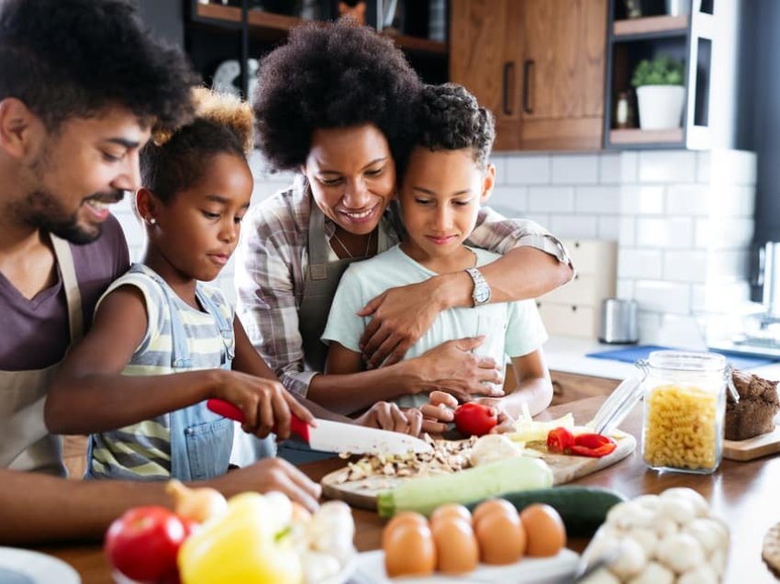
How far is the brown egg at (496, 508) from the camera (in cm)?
98.8
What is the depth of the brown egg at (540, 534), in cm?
98.5
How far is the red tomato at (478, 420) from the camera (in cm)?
163.9
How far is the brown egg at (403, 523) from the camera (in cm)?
96.1
